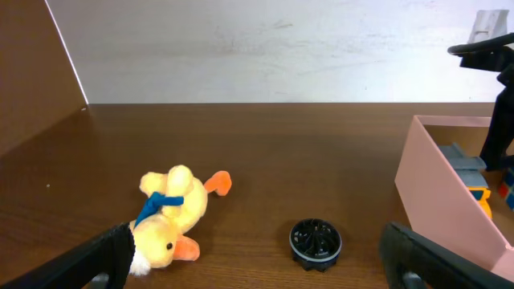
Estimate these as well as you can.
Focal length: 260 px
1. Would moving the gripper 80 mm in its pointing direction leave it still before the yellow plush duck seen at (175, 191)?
Yes.
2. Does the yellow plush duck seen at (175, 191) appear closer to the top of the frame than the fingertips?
Yes.
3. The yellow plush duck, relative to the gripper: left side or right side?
That's left.
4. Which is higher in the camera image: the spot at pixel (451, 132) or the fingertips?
The spot at pixel (451, 132) is higher in the camera image.
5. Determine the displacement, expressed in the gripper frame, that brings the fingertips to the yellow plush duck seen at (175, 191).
Go 88 mm to the left, 94 mm down and 156 mm forward.
